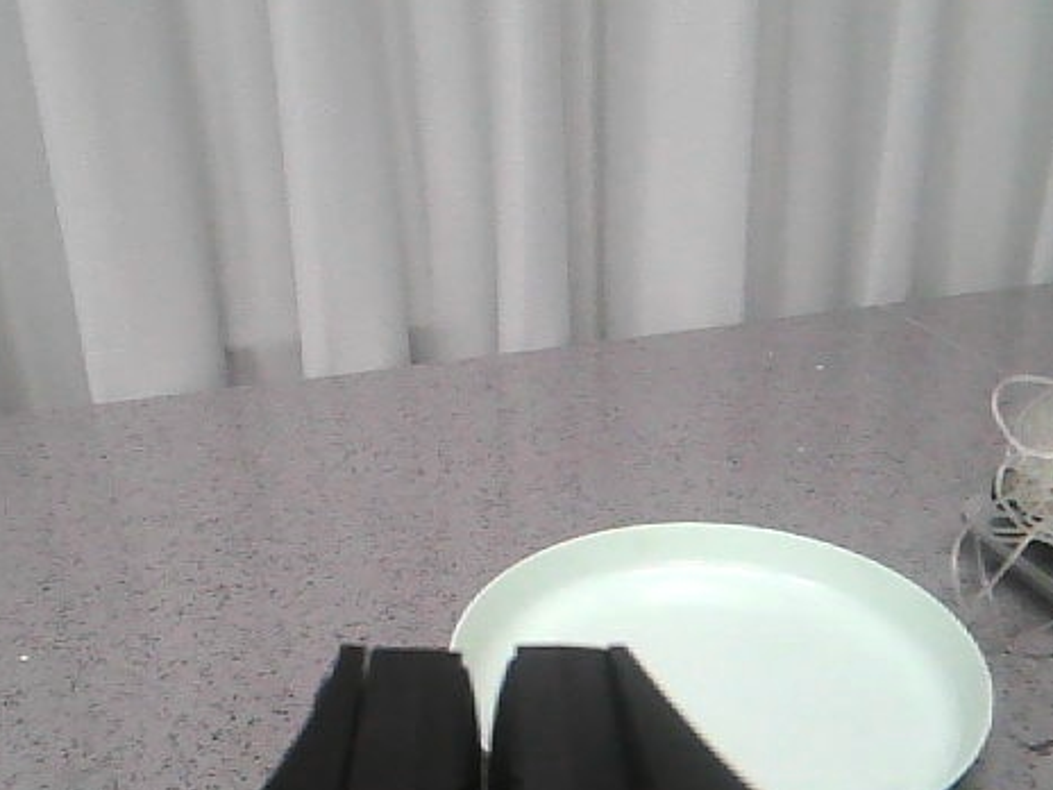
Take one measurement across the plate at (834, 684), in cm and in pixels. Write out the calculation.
True size ≈ 18.3 cm
Edge pixels: (479, 593), (984, 742)
Size in pixels = √((984 − 479)² + (742 − 593)²) = 527 px
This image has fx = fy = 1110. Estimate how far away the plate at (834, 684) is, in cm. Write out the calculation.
Distance from the camera = focal length × true size / size in pixels = 1110 × 18.3 / 527 = 38.5 cm
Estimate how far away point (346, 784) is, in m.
0.089
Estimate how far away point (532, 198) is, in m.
0.705
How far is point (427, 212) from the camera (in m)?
0.735
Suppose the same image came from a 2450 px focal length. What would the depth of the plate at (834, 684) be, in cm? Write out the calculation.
Distance from the camera = focal length × true size / size in pixels = 2450 × 18.3 / 527 = 85.1 cm
